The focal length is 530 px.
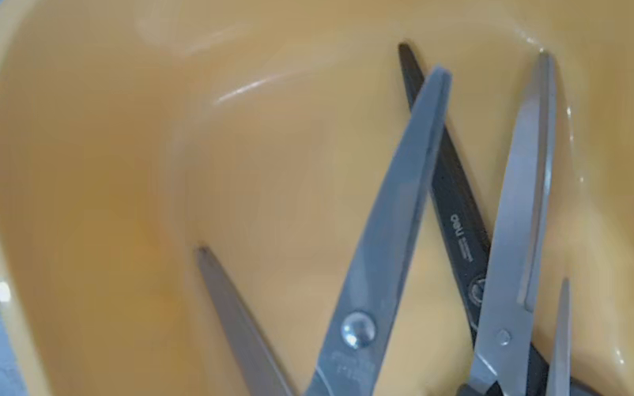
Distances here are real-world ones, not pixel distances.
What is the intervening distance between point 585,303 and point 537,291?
0.023m

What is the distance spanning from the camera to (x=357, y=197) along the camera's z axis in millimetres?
182

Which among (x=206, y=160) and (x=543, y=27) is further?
(x=206, y=160)

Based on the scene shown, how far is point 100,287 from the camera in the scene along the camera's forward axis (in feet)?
0.525

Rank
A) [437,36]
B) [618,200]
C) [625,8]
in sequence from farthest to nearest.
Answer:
[437,36] → [618,200] → [625,8]

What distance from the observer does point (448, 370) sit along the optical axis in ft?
0.559

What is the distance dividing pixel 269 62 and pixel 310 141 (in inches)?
1.01

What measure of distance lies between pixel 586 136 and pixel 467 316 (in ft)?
0.216

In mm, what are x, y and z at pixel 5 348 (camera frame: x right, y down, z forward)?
(-112, 54, 214)

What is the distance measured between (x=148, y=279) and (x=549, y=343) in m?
0.130

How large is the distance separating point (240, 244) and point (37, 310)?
2.57 inches

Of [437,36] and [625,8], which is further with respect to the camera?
[437,36]

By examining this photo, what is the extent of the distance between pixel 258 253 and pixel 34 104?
7.2cm

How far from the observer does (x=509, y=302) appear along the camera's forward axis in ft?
0.505

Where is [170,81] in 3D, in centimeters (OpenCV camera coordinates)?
(-4.1, -3.0, 18.0)

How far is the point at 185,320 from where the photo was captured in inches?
7.38

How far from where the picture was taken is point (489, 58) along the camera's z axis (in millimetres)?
173

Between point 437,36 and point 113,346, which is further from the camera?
point 437,36

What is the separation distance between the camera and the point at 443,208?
0.169 metres

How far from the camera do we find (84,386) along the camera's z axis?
144mm

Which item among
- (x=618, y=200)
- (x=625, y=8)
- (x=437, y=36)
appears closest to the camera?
(x=625, y=8)

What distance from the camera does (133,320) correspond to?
0.167 meters

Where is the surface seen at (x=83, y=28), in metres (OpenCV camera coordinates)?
(-0.052, -0.035, 0.146)
